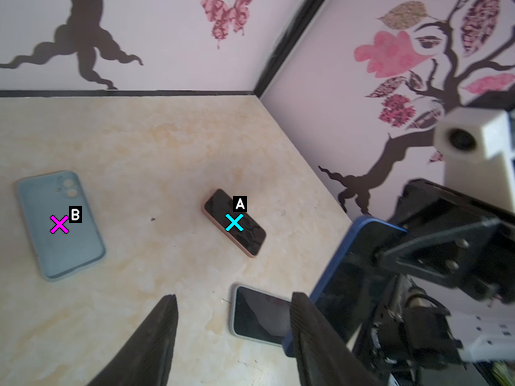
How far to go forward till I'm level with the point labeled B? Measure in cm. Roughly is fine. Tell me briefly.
Something like 20 centimeters.
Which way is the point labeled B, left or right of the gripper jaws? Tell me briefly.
Looks like left.
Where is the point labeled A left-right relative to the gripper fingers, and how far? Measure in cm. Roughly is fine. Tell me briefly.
1 centimeter to the right, more or less.
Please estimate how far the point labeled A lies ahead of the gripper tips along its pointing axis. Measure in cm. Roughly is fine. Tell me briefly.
About 31 centimeters along the axis.
